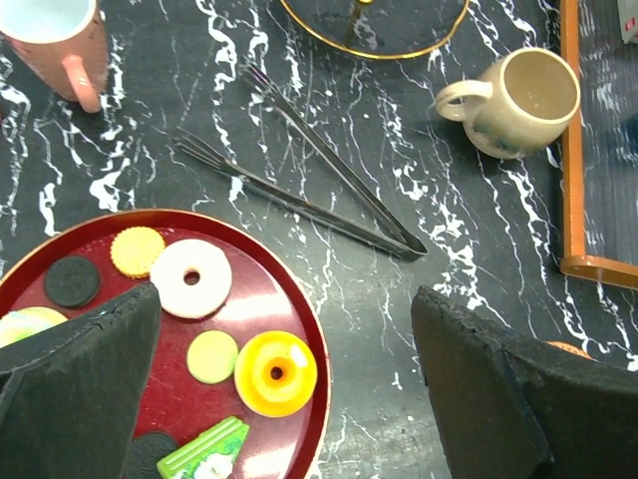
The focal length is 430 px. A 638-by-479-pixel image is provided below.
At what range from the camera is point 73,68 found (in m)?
0.341

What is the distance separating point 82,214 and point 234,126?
0.572 ft

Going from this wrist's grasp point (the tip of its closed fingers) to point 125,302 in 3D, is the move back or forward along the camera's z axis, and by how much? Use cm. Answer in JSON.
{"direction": "back", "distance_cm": 3.2}

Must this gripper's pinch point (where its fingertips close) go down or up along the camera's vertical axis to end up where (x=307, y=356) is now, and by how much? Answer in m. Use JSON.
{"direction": "down", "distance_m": 0.080}

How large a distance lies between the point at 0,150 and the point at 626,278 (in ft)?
2.097

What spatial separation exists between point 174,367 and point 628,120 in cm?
60.2

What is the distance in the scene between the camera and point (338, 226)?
17.19 inches

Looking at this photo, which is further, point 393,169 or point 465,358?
point 393,169

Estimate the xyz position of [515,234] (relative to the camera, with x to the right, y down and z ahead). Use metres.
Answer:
(0.214, -0.006, 0.483)

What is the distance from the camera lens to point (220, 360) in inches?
14.52

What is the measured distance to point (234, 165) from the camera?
0.432 meters

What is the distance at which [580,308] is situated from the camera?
0.473 metres

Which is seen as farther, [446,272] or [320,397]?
[446,272]

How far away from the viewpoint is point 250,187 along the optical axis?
435mm

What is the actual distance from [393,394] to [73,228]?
325 millimetres

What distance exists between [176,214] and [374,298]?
0.672 ft

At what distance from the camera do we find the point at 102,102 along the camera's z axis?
1.400 feet

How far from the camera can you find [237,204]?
0.426m

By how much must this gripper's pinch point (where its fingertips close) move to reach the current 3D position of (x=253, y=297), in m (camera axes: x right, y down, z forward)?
(-0.049, 0.035, 0.248)

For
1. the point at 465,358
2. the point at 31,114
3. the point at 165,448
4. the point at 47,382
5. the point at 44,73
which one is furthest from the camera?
the point at 31,114

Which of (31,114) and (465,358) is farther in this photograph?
(31,114)

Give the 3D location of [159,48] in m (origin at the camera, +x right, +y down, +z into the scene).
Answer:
(-0.173, -0.208, 0.457)

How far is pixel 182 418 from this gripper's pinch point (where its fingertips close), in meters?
0.269

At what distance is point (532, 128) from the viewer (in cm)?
42.5

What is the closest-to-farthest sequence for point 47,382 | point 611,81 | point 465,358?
point 47,382
point 465,358
point 611,81

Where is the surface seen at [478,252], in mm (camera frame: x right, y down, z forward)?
(168, 14, 466)

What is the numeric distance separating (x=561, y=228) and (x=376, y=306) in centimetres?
24.0
